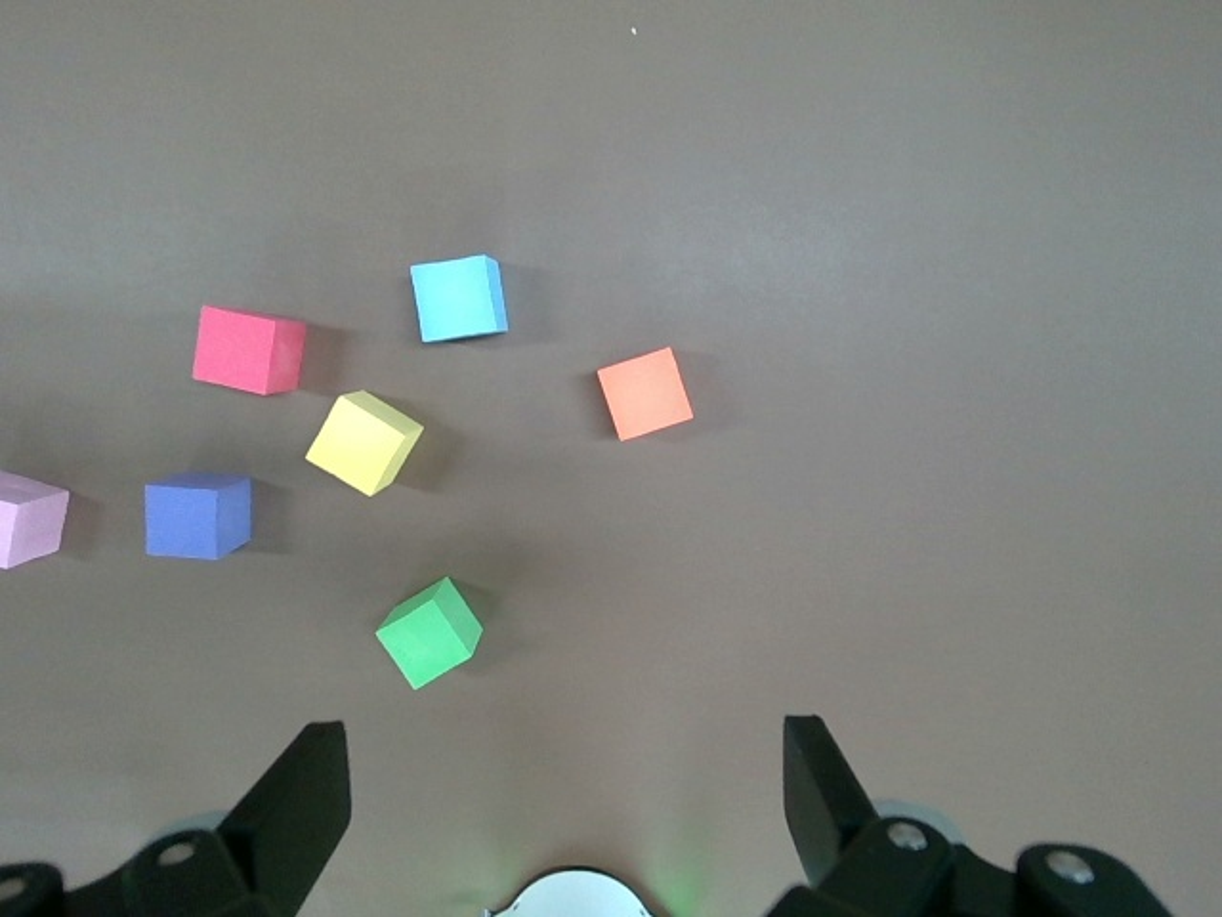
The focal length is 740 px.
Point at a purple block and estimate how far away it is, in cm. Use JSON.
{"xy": [31, 505], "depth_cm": 61.6}
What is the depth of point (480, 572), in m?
0.679
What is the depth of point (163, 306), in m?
0.637
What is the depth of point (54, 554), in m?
0.674
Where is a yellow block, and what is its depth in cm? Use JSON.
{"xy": [367, 438], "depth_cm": 59.8}
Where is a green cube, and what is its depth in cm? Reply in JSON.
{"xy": [430, 631], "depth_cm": 62.5}
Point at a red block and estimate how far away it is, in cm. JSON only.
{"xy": [249, 352], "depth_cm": 58.4}
